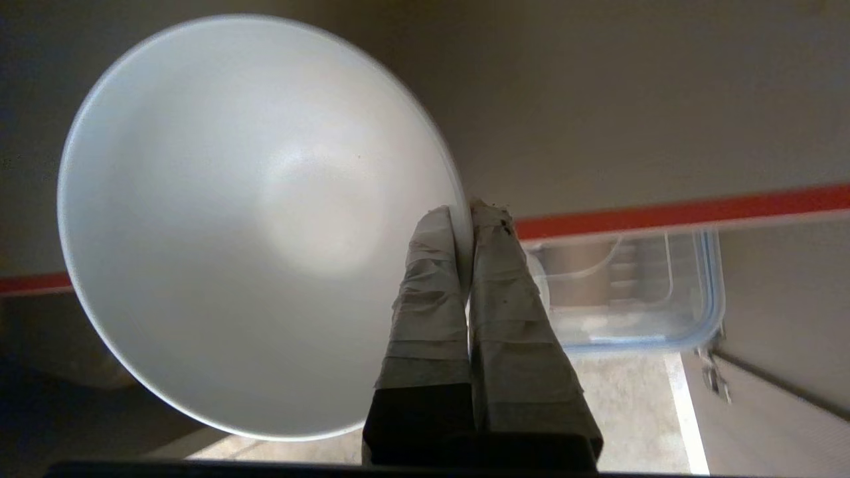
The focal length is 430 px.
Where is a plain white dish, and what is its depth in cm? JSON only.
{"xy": [257, 171], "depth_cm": 16.2}
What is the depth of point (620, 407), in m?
0.61
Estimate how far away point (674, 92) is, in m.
0.17
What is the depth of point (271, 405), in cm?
13.6
